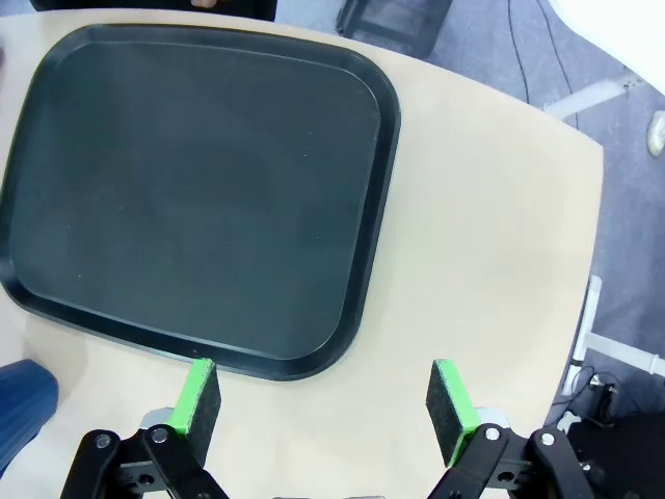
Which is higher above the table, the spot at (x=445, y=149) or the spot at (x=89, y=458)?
the spot at (x=89, y=458)
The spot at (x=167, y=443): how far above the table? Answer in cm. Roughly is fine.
about 21 centimeters
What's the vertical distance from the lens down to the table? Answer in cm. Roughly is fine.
about 29 centimeters
